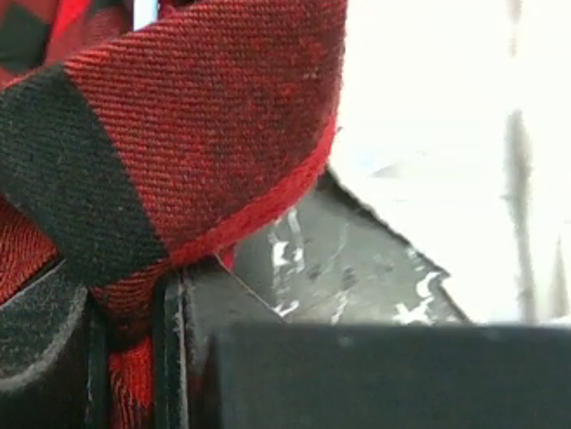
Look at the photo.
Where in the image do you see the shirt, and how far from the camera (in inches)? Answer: (x=179, y=73), 3.6 inches
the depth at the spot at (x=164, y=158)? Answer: 3.7 inches, roughly.
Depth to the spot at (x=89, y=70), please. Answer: Roughly 3.5 inches.
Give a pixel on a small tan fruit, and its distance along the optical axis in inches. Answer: I can't spot any small tan fruit.
